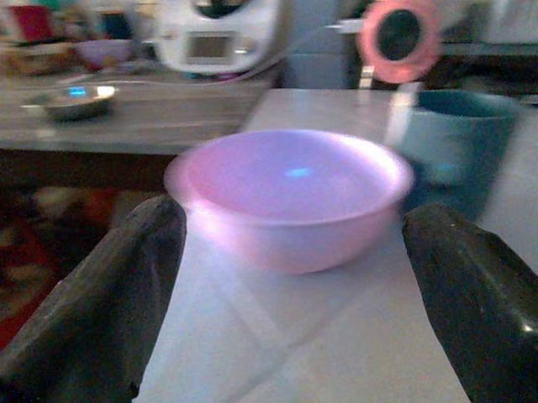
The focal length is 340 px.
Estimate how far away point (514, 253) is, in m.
0.071
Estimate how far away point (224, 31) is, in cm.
77.9
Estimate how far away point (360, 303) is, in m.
0.197
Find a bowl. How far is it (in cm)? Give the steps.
Location: (99, 54)
Edge pixels: (80, 56), (131, 51)
Size in pixels = sqrt((131 - 80)**2 + (56 - 51)**2) = 51 px
Real size ~ 13.5 cm
Distance = focal length * real size / size in pixels = 340 * 13.5 / 51 = 90.0 cm
